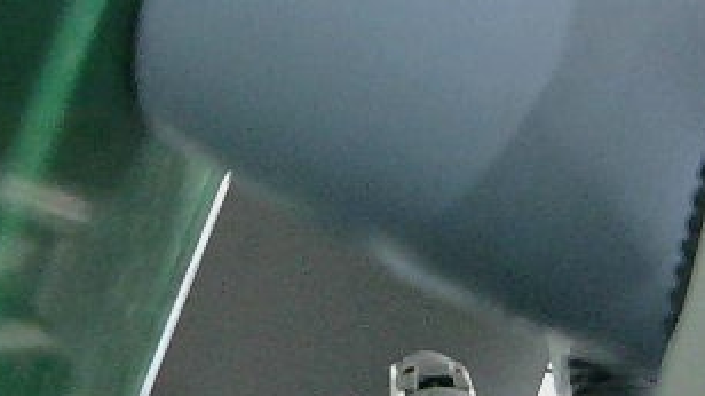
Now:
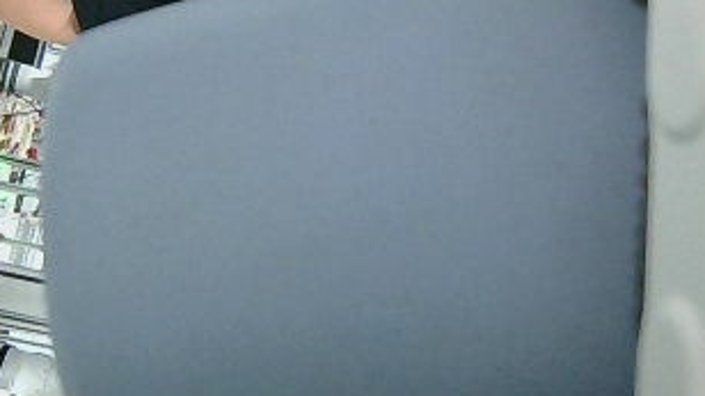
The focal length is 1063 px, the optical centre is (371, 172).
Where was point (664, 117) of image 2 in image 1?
moved
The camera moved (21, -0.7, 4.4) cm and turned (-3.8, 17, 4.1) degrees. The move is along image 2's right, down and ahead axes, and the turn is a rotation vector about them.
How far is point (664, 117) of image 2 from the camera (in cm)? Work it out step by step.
In image 1: it moved, so can't triangulate
Depth by eye ≈ 7.9 cm
